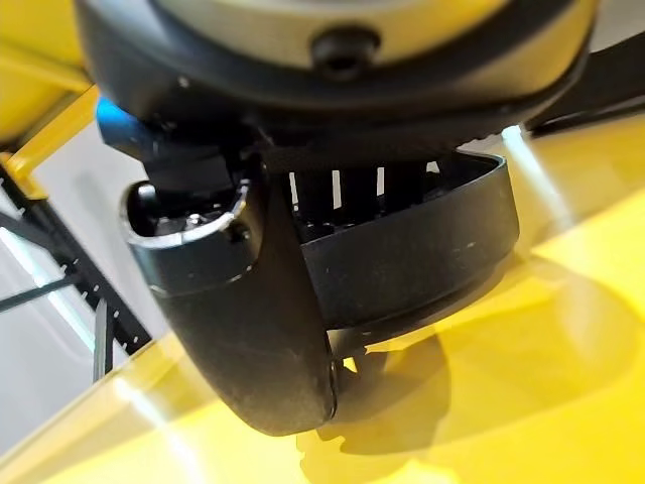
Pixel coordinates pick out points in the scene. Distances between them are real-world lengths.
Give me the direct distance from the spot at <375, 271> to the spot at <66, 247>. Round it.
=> Somewhere around 78 cm.
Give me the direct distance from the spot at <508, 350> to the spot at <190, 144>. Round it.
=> Somewhere around 9 cm.
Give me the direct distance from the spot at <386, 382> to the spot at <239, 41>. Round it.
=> Somewhere around 9 cm.
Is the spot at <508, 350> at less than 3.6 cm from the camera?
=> no
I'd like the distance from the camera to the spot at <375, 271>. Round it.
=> Estimated at 9 cm.
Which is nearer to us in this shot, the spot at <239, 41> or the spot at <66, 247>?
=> The spot at <239, 41> is closer.
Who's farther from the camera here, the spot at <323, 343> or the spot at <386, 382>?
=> The more distant is the spot at <386, 382>.
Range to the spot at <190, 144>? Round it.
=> About 5 cm from the camera.
